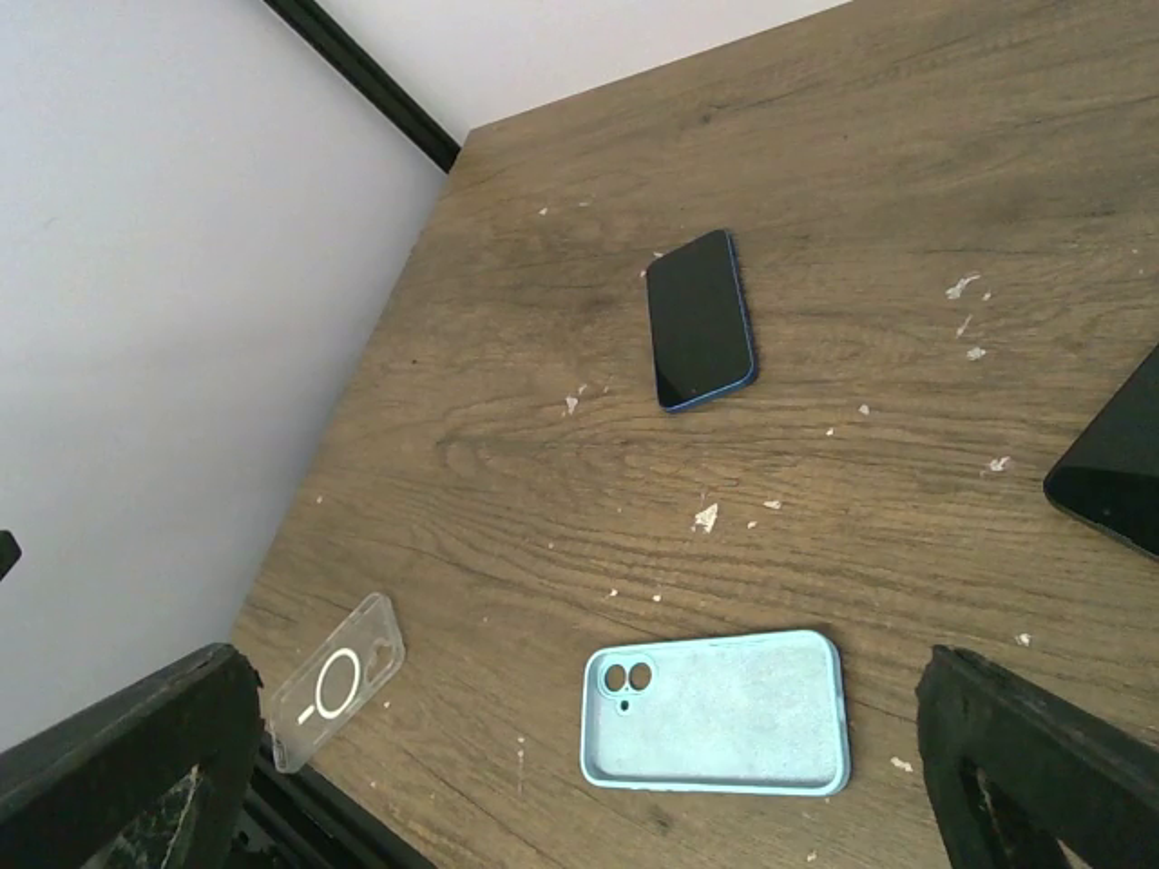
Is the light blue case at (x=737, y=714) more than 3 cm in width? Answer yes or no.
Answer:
Yes
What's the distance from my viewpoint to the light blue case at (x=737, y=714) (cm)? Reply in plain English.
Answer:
The camera sees the light blue case at (x=737, y=714) at a depth of 36.8 cm.
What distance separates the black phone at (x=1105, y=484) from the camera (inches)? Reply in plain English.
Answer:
Looking through the camera, the black phone at (x=1105, y=484) is about 12.2 in away.
